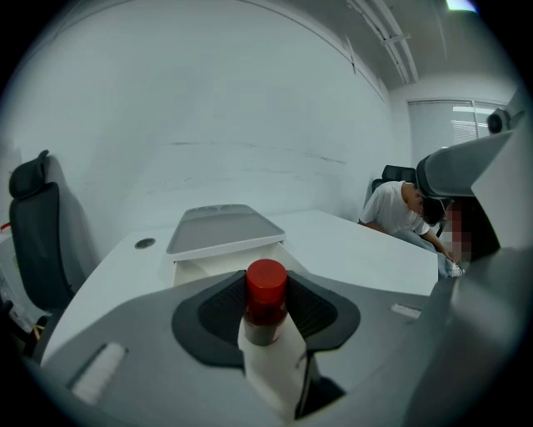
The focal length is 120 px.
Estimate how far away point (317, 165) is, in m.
0.675
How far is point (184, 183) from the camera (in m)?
0.408
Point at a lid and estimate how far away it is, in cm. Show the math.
Pixel: (223, 227)
Endpoints: (170, 238), (269, 220)
Size in the image = sqrt((269 - 170)**2 + (238 - 220)**2) = 101 px
Real size ~ 19.7 cm
Distance = focal length * real size / size in the image = 120 * 19.7 / 101 = 23.4 cm
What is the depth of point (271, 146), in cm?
52.3
